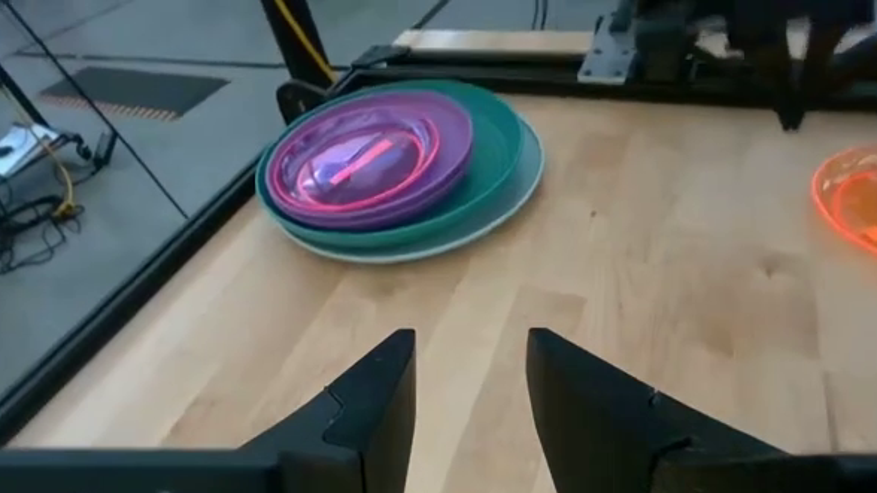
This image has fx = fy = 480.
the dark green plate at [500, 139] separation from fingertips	14.2 in
